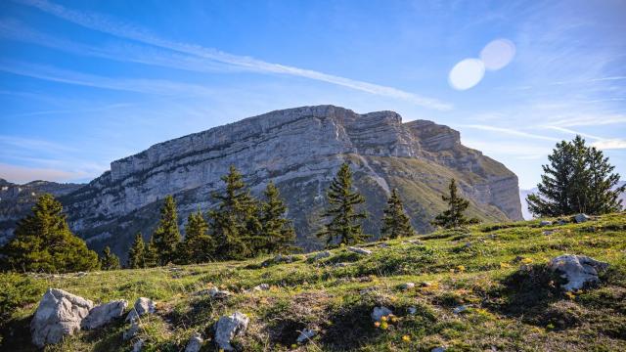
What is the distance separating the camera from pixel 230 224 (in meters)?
39.9

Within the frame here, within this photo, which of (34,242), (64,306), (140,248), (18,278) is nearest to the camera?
(64,306)

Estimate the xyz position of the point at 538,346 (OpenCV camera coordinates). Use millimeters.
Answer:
(4341, 3287, 6328)

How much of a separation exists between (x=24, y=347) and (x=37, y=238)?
1236 inches

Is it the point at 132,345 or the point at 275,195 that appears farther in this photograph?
the point at 275,195

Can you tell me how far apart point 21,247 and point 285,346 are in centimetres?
3701

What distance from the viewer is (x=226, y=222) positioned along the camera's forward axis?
40.0m

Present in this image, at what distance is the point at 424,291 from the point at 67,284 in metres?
17.9

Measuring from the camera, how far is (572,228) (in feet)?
54.7

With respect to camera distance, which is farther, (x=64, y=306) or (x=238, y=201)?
(x=238, y=201)

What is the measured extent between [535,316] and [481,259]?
5.33 metres

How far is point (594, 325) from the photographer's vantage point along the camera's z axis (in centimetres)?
678

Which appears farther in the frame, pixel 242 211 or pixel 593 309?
pixel 242 211

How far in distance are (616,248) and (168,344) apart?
14939mm

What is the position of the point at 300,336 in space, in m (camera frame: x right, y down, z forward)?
(-0.29, 3.83, 7.81)

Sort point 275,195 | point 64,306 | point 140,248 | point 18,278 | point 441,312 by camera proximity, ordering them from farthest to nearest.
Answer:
point 140,248 > point 275,195 > point 18,278 > point 64,306 > point 441,312

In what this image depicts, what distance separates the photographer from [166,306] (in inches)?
394

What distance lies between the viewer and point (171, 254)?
155ft

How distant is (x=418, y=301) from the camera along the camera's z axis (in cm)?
834

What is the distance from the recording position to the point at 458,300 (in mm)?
8312

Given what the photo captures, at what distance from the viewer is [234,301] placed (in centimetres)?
952

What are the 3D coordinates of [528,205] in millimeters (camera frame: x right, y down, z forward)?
(25862, 3577, 39406)

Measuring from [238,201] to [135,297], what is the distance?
2786 centimetres
